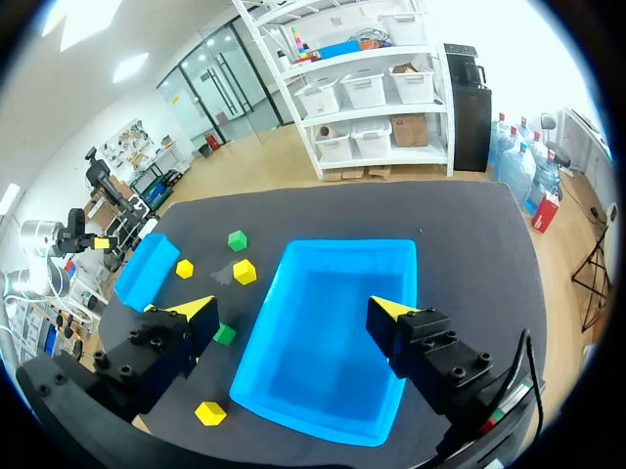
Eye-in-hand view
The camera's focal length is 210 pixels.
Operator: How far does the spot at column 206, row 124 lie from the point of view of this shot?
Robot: Around 3668 mm
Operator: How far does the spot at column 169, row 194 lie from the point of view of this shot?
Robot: Around 3506 mm
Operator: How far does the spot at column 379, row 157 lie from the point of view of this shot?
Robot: Around 1385 mm
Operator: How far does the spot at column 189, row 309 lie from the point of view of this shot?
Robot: Around 83 mm
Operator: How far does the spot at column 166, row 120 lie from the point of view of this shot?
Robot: Around 3520 mm
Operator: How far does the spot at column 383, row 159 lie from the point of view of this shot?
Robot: Around 1369 mm
